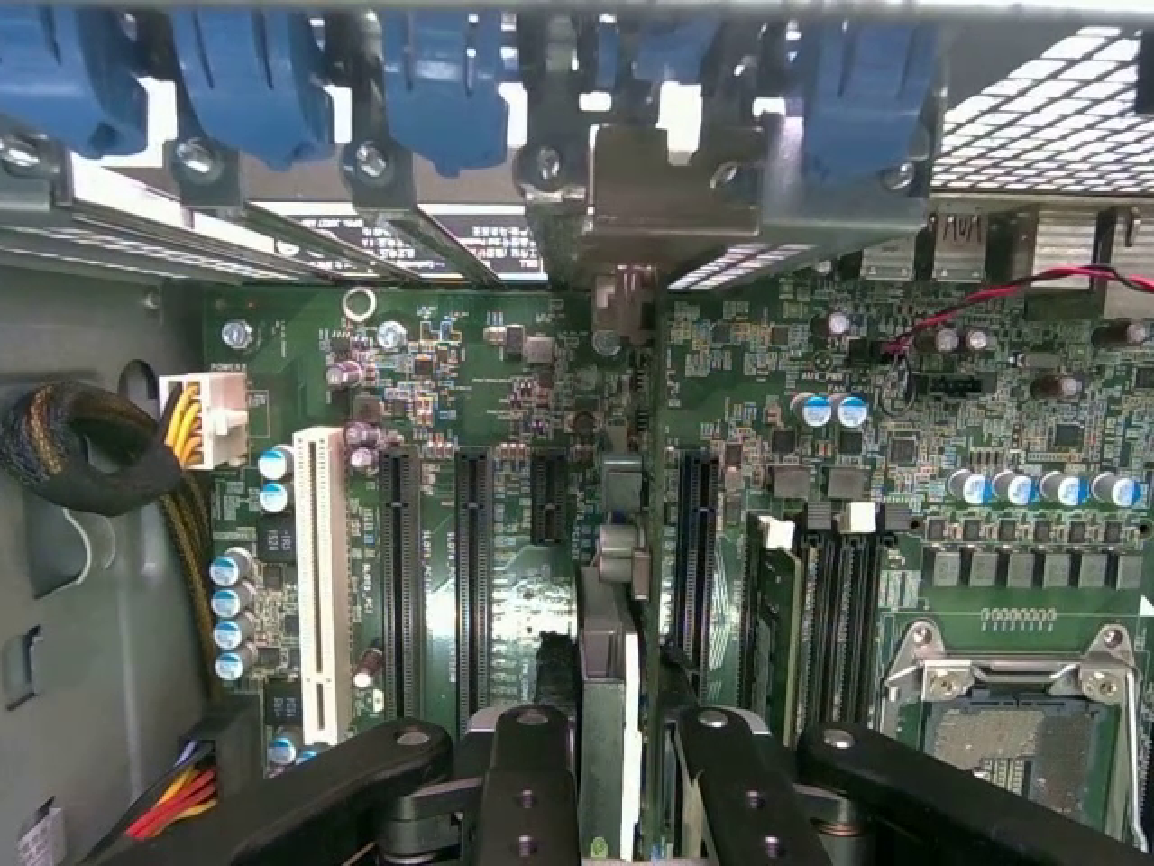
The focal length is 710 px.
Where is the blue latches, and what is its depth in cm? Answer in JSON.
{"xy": [253, 82], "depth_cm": 6.8}
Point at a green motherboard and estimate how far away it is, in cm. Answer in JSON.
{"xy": [541, 377], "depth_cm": 19.4}
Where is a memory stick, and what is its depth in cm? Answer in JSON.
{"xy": [776, 612], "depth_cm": 18.2}
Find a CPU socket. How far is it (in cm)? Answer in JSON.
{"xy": [1012, 724], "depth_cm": 20.5}
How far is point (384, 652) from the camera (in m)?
0.20
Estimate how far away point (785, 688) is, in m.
0.19
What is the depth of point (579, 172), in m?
0.08
